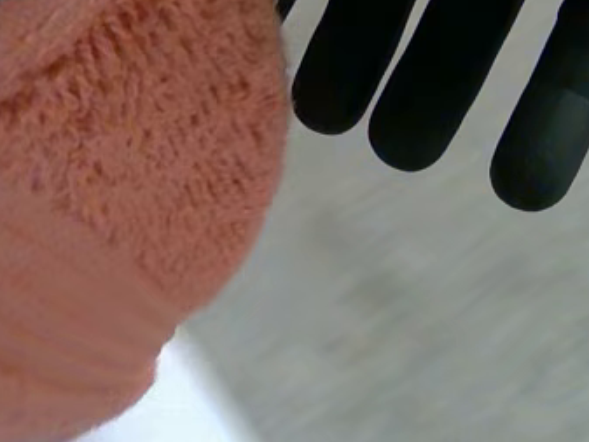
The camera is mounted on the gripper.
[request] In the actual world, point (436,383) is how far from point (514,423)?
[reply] 6.8 cm.
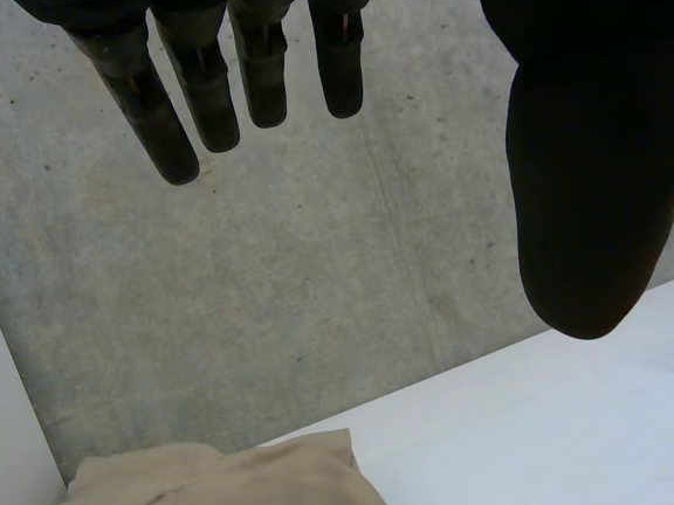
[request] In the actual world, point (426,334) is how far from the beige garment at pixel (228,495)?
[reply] 43.8 cm.
